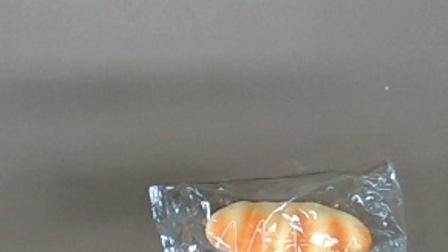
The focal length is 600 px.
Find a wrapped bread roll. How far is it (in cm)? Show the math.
Pixel: (288, 240)
Edge pixels: (209, 241), (373, 241)
Size in the image = 373 - 209 = 164 px
Physical size ≈ 13.2 cm
Depth = focal length · physical size / size in the image = 600 · 13.2 / 164 = 48.3 cm
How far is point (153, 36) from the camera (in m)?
0.484
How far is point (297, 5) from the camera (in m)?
0.478
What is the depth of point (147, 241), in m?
0.512
